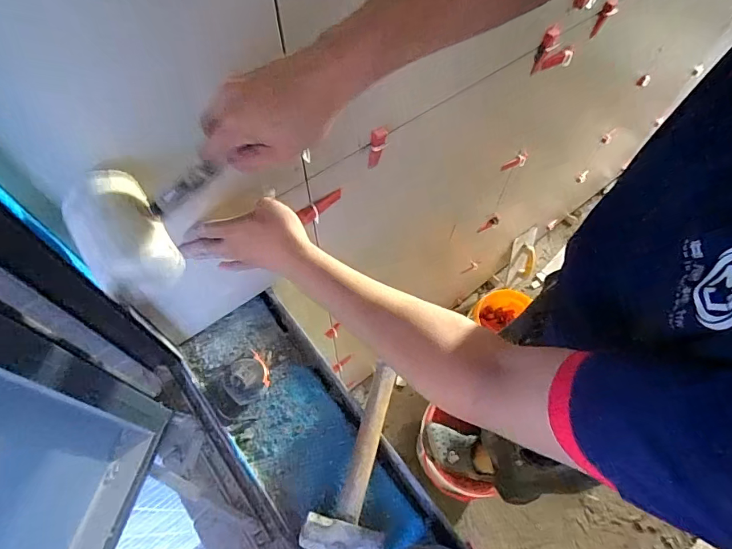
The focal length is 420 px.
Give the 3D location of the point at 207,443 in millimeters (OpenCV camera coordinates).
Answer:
(-230, 245, 611)

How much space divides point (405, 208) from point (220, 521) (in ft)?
2.566

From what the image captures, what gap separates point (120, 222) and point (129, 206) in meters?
0.022

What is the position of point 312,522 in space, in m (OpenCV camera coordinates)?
(-0.067, 0.312, 0.530)

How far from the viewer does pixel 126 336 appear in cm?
56.3

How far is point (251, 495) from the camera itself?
1.896ft

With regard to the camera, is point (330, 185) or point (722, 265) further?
point (330, 185)

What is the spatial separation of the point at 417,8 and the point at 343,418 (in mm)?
519

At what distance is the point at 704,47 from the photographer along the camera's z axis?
1.508m

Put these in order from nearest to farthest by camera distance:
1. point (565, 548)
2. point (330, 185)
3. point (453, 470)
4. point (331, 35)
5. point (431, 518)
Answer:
point (331, 35), point (431, 518), point (330, 185), point (453, 470), point (565, 548)

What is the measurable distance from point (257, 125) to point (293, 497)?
0.488 meters

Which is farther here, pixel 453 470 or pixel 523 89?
pixel 453 470

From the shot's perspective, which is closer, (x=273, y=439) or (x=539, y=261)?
(x=273, y=439)

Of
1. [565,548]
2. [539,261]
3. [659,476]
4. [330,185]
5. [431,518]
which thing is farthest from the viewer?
[539,261]

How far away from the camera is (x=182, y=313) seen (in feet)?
2.083

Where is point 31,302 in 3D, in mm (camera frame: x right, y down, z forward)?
(-363, 30, 455)

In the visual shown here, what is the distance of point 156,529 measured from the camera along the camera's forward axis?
1.282 metres

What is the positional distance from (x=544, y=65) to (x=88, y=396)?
91.3 centimetres

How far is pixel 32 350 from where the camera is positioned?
0.361 m

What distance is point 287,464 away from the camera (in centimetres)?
59.7

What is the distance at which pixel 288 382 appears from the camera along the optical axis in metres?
0.655

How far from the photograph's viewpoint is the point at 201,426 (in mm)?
621

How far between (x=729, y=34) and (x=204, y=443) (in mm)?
2119
